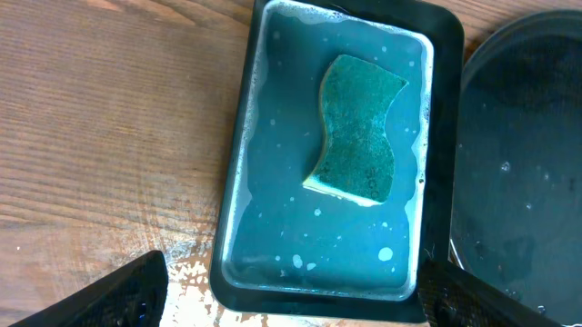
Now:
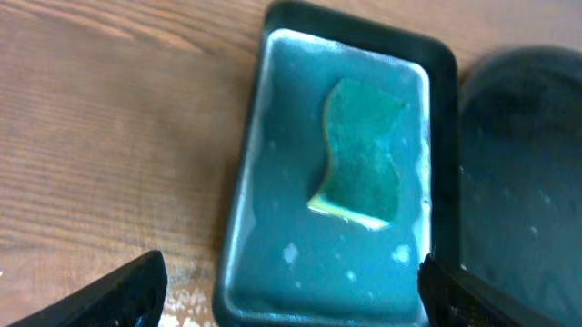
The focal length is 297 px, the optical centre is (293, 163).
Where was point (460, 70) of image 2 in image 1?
[468, 39]
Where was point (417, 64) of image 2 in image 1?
[423, 35]
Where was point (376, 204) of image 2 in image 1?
[369, 185]
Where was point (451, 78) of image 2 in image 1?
[457, 50]
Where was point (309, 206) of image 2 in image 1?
[304, 186]
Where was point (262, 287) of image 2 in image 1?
[258, 261]
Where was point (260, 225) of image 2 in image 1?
[256, 203]
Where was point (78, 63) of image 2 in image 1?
[68, 40]
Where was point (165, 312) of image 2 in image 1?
[170, 281]
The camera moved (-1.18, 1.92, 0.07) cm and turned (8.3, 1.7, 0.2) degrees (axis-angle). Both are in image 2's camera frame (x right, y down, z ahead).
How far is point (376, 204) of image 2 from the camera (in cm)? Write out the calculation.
Same point in image 1: (369, 185)
Lens distortion: small
With the camera's turn undone = (369, 185) rotated by (-8.3, -1.7, -0.2) degrees = (361, 228)
Parallax in y = 228 - 204 = 24 px
Pixels from centre = 228 - 163 = 65 px
Depth = (focal length × move down - pixels from centre × move ahead) / parallax = (297 × 1.92 - 65 × 0.07) / 24 = (570.24 - 4.55) / 24 = 565.69 / 24 = 23.6 cm
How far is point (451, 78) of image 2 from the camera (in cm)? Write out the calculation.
Same point in image 1: (457, 50)
Lens distortion: small
With the camera's turn undone = (457, 50) rotated by (-8.3, -1.7, -0.2) degrees = (439, 98)
Parallax in y = 98 - 78 = 20 px
Pixels from centre = 98 - 163 = -65 px
Depth = (focal length × move down - pixels from centre × move ahead) / parallax = (297 × 1.92 - (-65) × 0.07) / 20 = (570.24 - (-4.55)) / 20 = 574.79 / 20 = 28.7 cm
